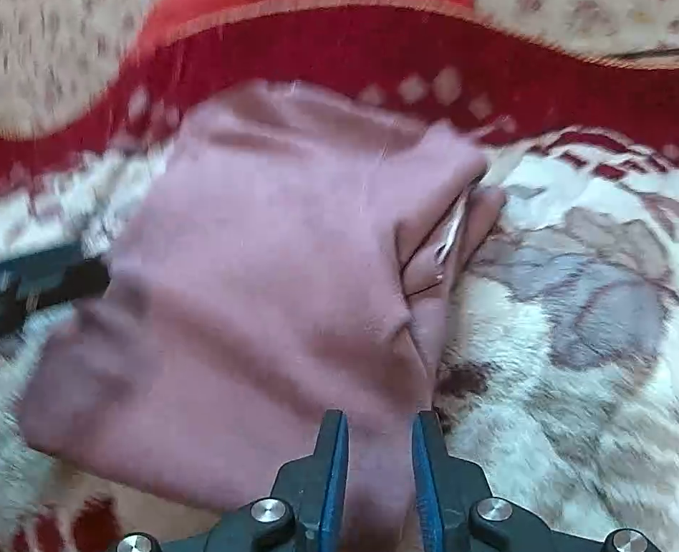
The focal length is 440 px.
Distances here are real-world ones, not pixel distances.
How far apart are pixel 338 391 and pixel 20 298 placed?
0.408 feet

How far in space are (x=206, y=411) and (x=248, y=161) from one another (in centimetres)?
15.7

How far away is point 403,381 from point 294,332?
4.6cm

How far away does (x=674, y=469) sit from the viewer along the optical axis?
0.131 meters

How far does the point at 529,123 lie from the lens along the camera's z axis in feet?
1.053

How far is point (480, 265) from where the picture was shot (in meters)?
0.213

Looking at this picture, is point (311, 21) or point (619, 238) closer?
point (619, 238)

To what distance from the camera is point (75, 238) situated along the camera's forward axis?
0.284m

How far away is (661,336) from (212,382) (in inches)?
8.12

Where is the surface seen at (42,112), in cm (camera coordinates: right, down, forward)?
(-49.0, -27.6, 57.7)

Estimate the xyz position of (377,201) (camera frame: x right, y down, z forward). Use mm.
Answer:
(17, -34, 202)

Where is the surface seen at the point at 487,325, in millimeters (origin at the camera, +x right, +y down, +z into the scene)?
(65, 21, 187)

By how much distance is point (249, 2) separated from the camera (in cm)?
34.9

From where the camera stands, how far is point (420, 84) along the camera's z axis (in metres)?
0.306

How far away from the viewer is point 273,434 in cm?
15.1

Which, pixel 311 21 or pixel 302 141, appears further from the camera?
pixel 311 21

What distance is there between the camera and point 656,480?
0.425 ft

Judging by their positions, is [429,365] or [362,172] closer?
[429,365]

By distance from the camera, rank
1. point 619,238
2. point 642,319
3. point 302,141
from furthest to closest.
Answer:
point 302,141, point 619,238, point 642,319

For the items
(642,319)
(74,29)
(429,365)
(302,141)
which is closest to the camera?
(429,365)

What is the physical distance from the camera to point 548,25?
0.357 m

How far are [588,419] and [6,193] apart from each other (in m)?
0.587

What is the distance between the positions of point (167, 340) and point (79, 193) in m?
0.224
